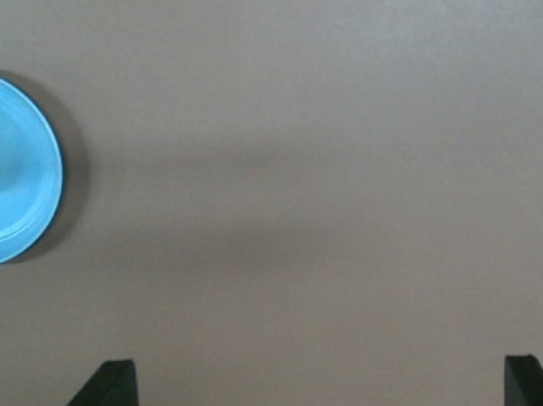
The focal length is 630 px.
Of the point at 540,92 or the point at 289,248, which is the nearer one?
the point at 540,92

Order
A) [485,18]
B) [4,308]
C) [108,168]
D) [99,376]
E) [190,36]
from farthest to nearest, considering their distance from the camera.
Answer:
[4,308] → [108,168] → [190,36] → [485,18] → [99,376]

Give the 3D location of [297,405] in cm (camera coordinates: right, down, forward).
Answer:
(3.0, 21.5, 69.5)

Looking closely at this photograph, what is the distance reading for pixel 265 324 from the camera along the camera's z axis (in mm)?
677

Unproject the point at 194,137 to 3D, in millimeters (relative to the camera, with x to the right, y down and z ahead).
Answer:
(-76, -66, 637)

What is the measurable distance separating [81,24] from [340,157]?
0.28 meters

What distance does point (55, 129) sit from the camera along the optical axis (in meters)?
0.65

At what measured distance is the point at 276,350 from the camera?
0.68m

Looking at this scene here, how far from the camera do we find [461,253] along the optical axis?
2.086 feet

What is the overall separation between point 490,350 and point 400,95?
0.29 meters

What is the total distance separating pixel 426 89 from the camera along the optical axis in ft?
1.97

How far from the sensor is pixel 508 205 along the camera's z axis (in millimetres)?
619

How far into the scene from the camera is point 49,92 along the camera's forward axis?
25.28 inches

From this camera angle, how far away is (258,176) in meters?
0.64

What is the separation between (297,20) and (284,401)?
0.40m

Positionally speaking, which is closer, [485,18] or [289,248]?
[485,18]

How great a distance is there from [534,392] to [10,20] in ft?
2.06

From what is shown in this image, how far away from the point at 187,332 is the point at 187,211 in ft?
0.43

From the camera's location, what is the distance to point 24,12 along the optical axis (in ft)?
2.05

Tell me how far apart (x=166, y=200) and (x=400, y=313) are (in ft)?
0.88

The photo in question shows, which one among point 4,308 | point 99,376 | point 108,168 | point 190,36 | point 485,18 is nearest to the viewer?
point 99,376

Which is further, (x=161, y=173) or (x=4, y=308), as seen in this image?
(x=4, y=308)

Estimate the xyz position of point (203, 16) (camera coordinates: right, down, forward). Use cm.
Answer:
(-6.5, -18.1, 60.7)
